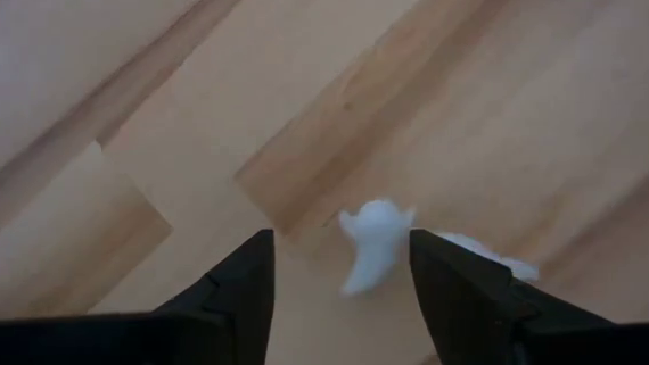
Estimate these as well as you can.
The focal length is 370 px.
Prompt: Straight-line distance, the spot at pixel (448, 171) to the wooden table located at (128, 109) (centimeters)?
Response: 12.1 centimeters

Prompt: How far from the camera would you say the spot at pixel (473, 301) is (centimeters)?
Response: 7.2 centimeters

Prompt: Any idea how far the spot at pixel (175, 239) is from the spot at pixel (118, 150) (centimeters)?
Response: 4.0 centimeters

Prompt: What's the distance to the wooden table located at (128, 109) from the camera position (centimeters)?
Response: 13.9 centimeters

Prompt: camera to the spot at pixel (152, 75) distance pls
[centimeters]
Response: 13.8 centimeters

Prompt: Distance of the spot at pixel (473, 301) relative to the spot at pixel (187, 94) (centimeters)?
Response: 11.8 centimeters

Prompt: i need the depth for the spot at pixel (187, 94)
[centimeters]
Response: 13.7 centimeters

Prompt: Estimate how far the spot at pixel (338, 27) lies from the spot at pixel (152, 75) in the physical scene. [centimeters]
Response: 7.2 centimeters

